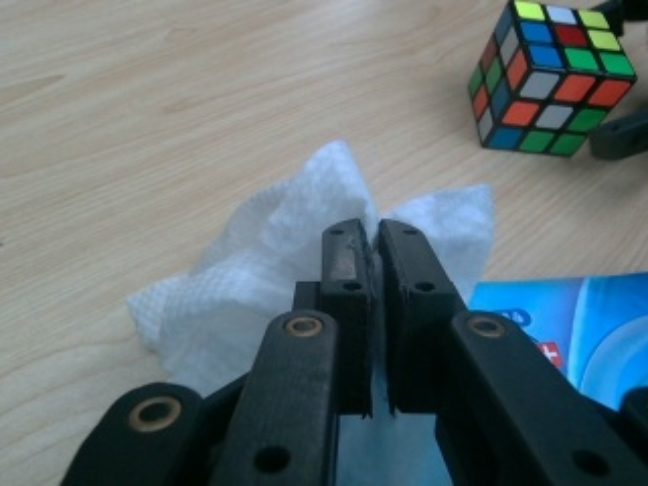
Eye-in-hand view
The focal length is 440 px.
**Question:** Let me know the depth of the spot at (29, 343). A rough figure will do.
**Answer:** 0.17 metres.

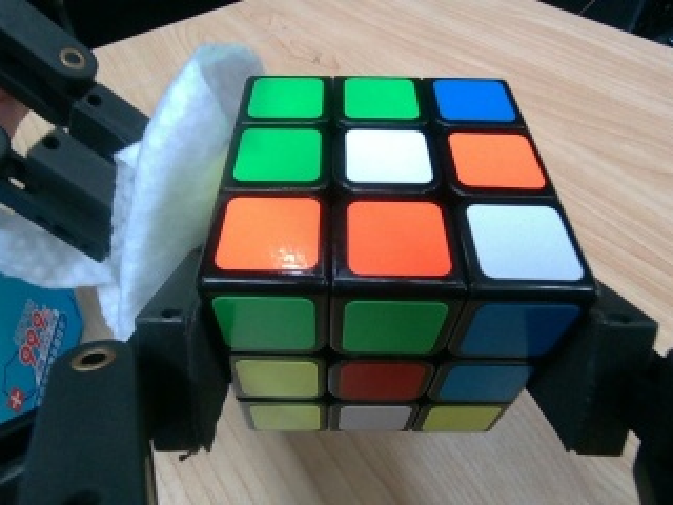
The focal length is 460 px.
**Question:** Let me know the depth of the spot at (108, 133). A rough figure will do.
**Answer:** 0.10 metres.

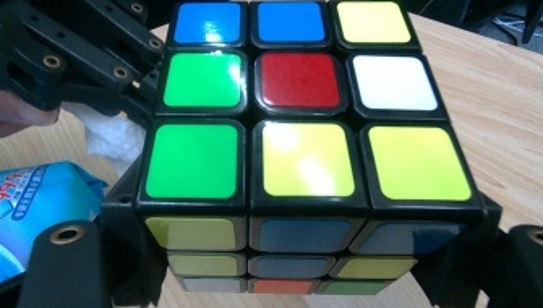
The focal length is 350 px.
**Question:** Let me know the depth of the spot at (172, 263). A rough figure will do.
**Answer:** 0.08 metres.

